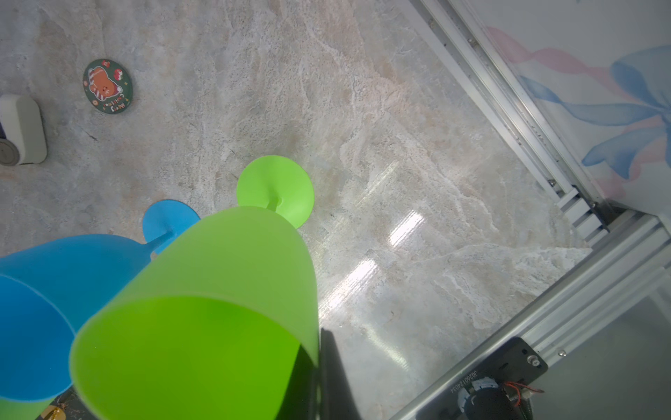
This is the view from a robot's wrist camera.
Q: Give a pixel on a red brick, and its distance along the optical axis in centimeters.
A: Not in frame
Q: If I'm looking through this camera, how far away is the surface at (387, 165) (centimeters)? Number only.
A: 27.4
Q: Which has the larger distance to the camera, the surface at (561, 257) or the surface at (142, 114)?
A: surface at (561, 257)
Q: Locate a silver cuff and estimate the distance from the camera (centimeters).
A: Silver cuff not visible
